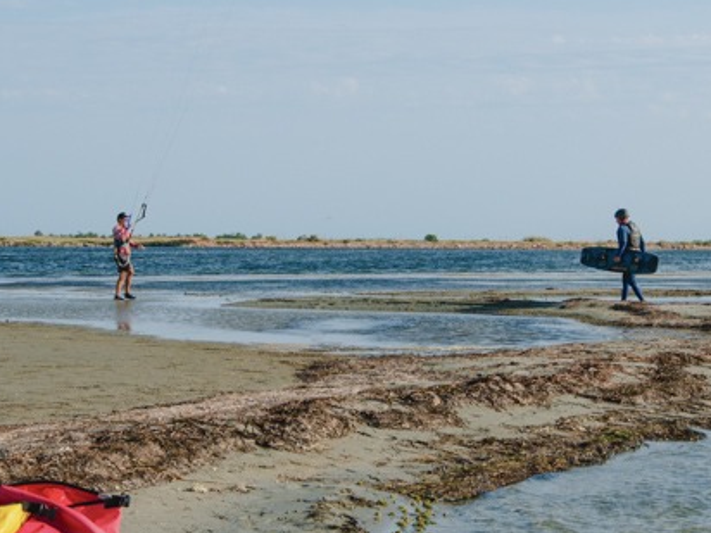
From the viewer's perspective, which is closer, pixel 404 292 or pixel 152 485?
pixel 152 485

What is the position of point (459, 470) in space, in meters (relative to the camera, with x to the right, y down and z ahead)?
(0.92, 1.82, 12.80)

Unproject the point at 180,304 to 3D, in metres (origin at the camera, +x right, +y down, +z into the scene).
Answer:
(-4.43, 0.96, 35.54)

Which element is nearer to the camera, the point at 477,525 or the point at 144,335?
the point at 477,525

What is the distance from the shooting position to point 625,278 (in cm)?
3370

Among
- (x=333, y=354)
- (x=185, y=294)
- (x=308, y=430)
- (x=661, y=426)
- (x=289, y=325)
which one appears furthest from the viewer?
(x=185, y=294)

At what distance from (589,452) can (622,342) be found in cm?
1022

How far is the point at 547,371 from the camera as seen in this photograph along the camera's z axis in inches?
718

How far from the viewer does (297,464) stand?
12229mm

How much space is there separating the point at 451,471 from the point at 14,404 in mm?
5119

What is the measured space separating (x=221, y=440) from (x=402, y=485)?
1.64 metres

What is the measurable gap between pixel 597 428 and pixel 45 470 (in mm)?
6666

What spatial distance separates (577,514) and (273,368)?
896 centimetres

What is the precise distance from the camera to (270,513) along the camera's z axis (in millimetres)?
10486

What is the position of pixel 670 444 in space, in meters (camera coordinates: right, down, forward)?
(3.24, 1.83, 14.92)

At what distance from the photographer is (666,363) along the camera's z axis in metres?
19.9

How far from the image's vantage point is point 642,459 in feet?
45.6

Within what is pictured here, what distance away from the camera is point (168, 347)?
22432 millimetres

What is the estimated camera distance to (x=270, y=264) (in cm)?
7665

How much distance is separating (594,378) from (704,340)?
281 inches

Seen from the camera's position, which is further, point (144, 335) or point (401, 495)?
point (144, 335)

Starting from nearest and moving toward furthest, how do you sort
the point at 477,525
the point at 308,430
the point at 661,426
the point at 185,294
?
the point at 477,525 → the point at 308,430 → the point at 661,426 → the point at 185,294

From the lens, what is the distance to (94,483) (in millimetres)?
10501
